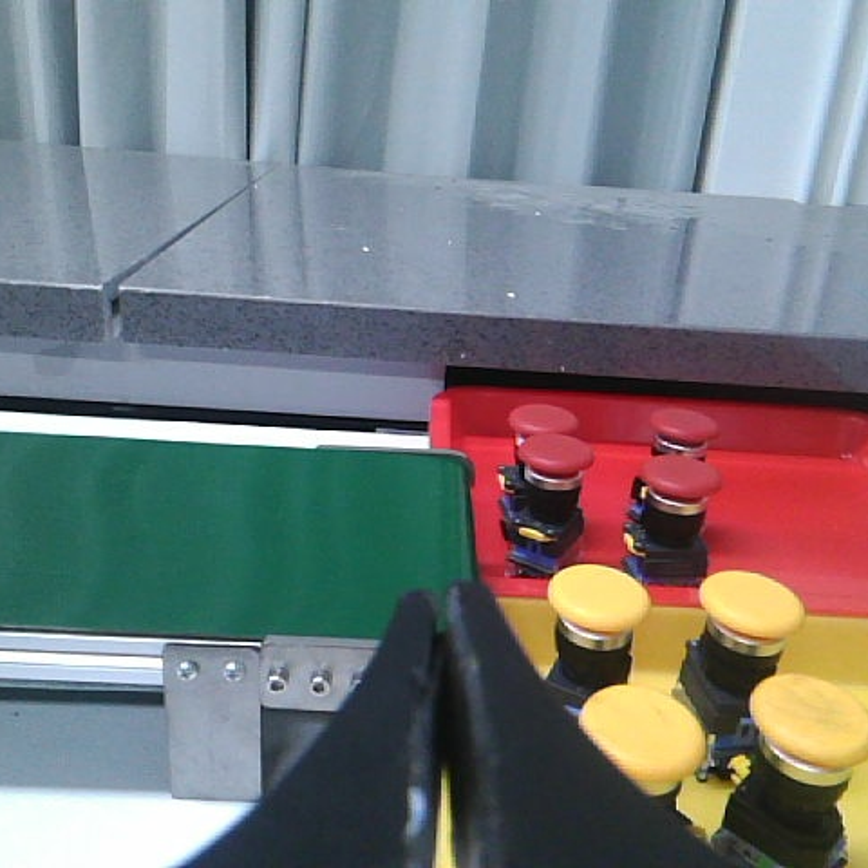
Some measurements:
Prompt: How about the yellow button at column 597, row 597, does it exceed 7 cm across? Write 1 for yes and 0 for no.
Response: 0

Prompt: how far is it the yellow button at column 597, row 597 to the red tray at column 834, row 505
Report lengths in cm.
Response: 30.6 cm

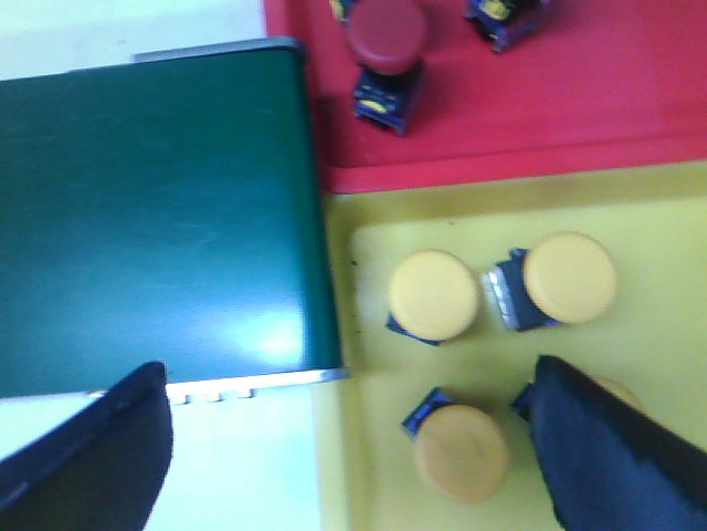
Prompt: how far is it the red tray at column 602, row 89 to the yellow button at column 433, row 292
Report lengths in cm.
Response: 18.4 cm

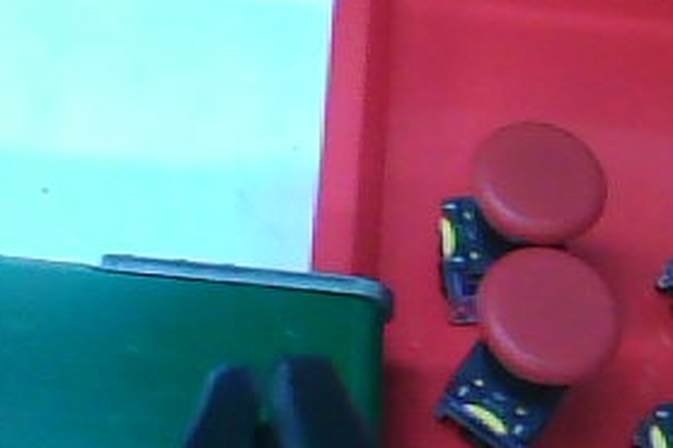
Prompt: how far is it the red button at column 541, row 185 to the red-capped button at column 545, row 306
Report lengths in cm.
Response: 3.6 cm

